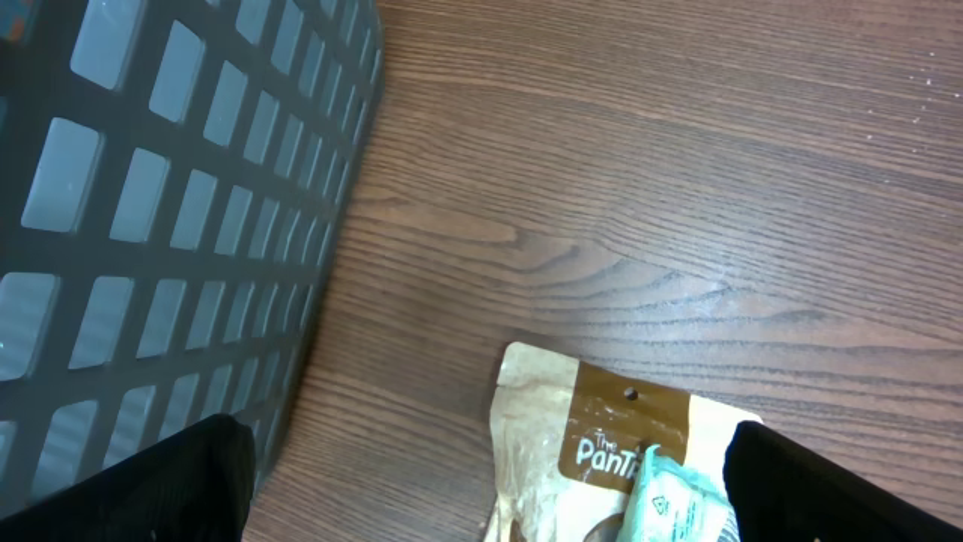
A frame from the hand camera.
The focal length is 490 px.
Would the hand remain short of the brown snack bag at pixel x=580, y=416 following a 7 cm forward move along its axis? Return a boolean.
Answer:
True
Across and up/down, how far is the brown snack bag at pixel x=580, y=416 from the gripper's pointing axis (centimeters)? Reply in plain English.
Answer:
You'd move 5.4 cm to the right and 11.9 cm down.
